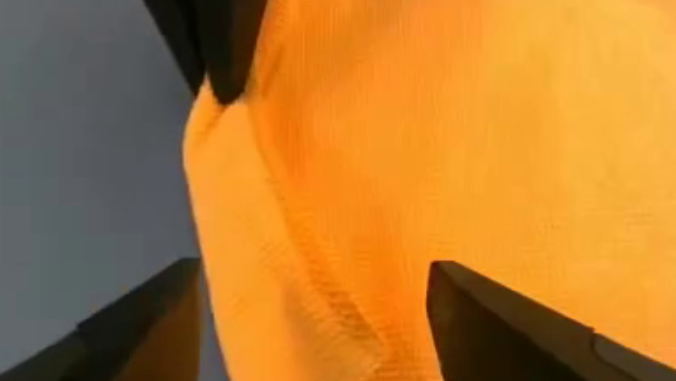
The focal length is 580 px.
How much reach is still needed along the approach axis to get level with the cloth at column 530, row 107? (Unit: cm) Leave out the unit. 6.6
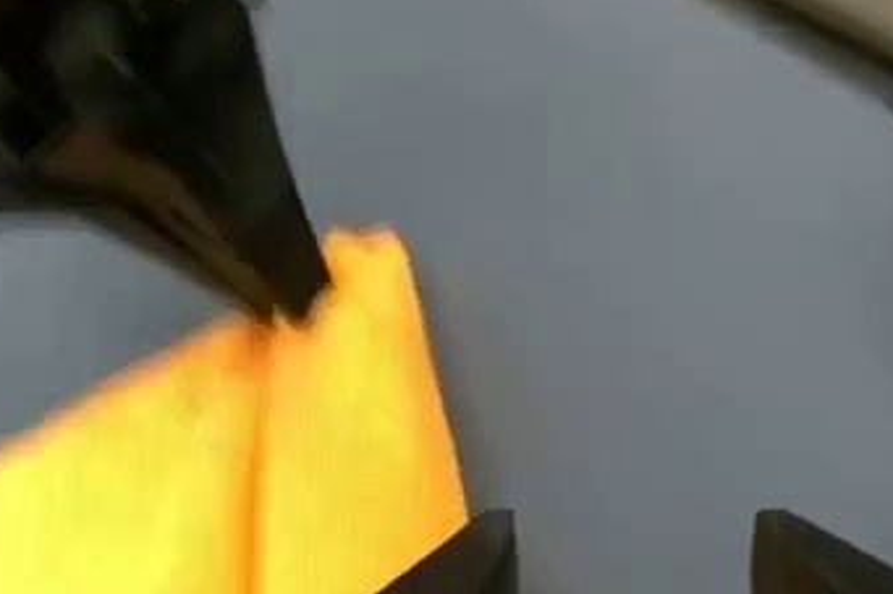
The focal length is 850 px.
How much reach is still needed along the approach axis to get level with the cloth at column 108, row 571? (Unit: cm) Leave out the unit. 9.2
